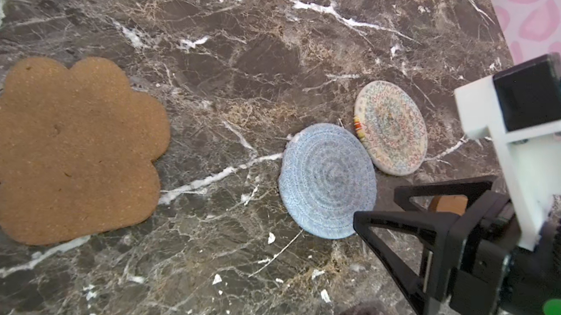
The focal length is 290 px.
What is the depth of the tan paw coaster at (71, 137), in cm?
19.1
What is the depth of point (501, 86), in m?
0.147
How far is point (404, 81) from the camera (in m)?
0.369
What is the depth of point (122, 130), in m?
0.211
